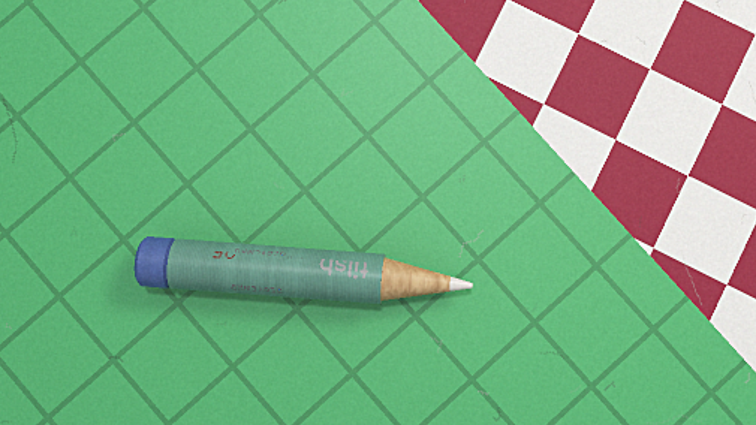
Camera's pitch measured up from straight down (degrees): 4
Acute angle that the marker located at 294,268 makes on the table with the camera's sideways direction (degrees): 4
